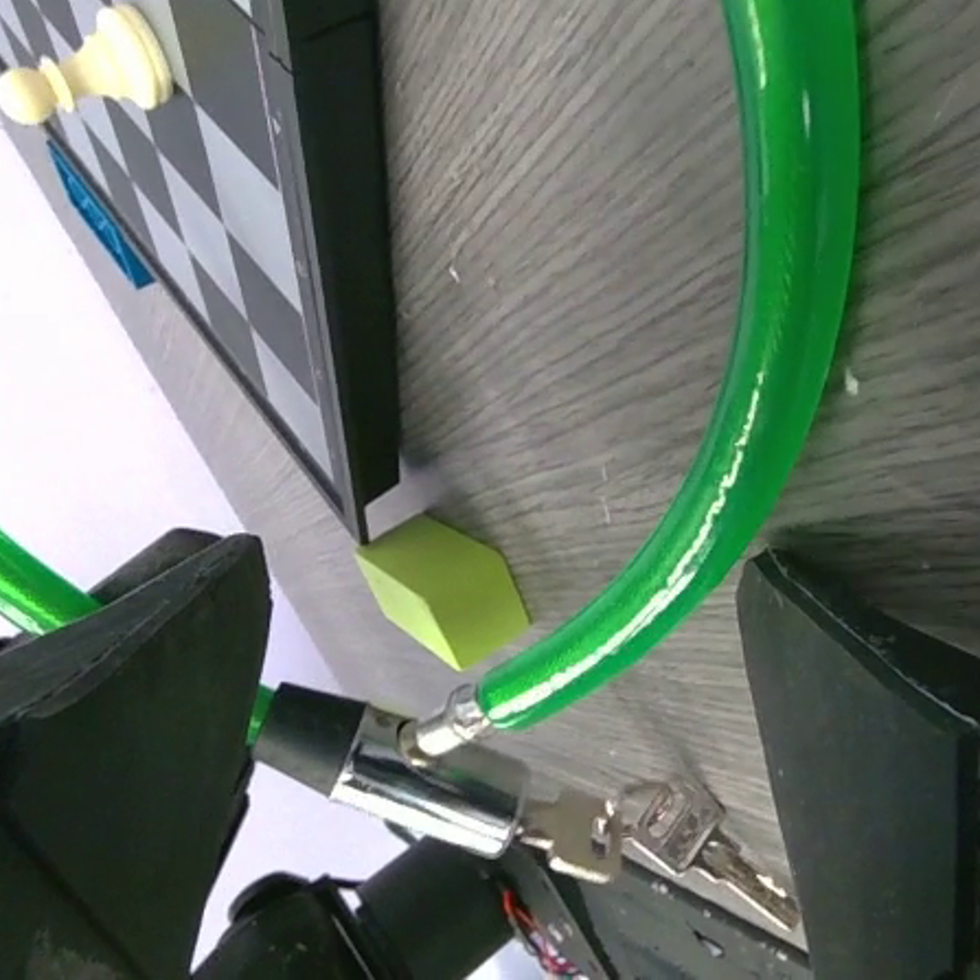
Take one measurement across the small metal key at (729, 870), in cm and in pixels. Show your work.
Real size ~ 4.7 cm
Edges: (636, 785), (792, 929)
Size in pixels = sqrt((792 - 636)**2 + (929 - 785)**2) = 212 px
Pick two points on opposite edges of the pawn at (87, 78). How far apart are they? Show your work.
Real size ~ 3.3 cm
Edges: (10, 117), (157, 44)
Size in pixels = sqrt((157 - 10)**2 + (117 - 44)**2) = 164 px
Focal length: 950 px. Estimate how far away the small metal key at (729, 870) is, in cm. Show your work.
Distance = focal length * real size / size in pixels = 950 * 4.7 / 212 = 21.1 cm
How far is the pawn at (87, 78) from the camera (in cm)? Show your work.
Distance = focal length * real size / size in pixels = 950 * 3.3 / 164 = 19.1 cm
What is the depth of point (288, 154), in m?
0.170
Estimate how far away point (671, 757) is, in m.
0.226
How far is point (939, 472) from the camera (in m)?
0.111
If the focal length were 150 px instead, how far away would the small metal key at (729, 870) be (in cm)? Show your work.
Distance = focal length * real size / size in pixels = 150 * 4.7 / 212 = 3.3 cm
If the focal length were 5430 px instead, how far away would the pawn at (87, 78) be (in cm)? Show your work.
Distance = focal length * real size / size in pixels = 5430 * 3.3 / 164 = 109.3 cm
